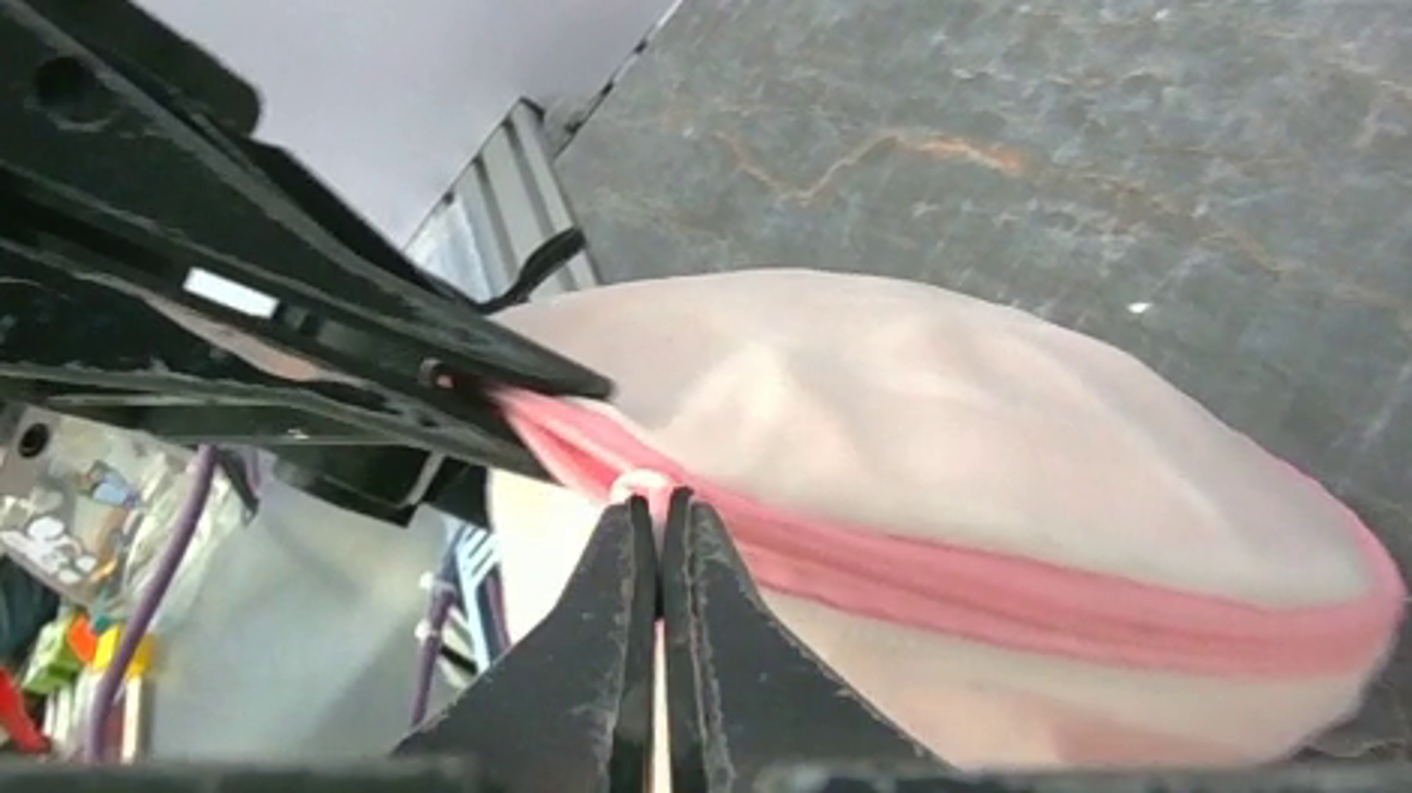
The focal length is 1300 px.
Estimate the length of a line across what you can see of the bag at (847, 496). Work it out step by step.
Actual size ≈ 13.7 cm
Opposite edges: (501, 396), (1384, 653)
Size in the image = √((1384 - 501)² + (653 - 396)²) = 920 px
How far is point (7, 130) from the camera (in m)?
0.150
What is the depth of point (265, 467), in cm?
82.2
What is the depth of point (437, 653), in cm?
56.6
